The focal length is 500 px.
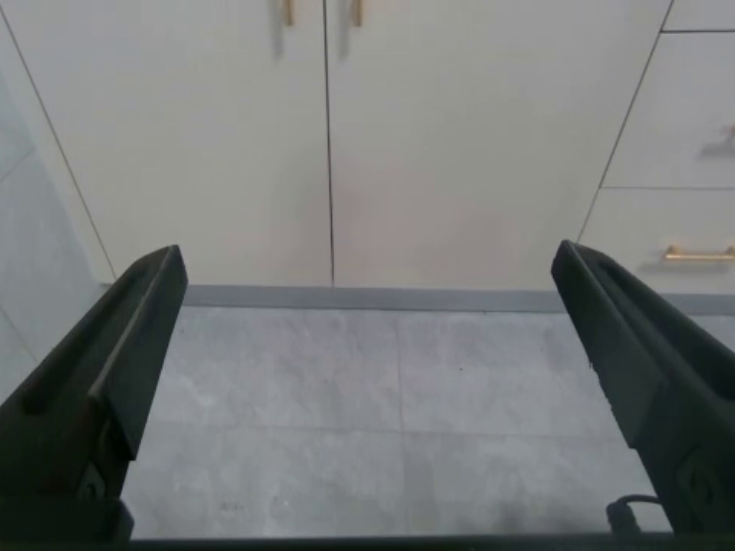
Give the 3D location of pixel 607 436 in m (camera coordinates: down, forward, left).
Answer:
(0.270, 0.852, -0.399)

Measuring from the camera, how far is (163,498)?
73.3 centimetres

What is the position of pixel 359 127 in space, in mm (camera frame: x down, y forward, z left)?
(-214, 726, 13)

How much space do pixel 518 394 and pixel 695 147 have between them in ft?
1.562

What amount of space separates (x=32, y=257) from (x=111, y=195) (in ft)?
0.504

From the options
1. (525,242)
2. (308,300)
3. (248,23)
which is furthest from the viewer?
(308,300)

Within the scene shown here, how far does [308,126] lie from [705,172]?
0.602 meters

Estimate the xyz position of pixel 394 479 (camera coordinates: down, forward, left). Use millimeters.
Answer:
(320, 779, -41)

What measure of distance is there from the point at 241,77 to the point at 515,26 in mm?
359

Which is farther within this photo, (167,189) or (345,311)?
(345,311)

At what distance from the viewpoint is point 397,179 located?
2.578ft

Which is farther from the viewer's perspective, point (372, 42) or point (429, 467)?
point (429, 467)

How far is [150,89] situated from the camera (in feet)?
2.215

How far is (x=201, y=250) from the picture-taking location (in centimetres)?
87.6

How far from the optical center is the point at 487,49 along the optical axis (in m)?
0.652

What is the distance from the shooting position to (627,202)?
81.9 centimetres

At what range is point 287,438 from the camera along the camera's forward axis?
82.1 cm

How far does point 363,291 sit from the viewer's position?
1023 mm

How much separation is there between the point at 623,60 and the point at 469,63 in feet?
0.653

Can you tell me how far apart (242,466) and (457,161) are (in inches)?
22.90

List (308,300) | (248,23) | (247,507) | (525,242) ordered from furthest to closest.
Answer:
1. (308,300)
2. (525,242)
3. (247,507)
4. (248,23)

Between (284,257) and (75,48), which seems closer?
(75,48)

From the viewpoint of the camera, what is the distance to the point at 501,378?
3.062 feet
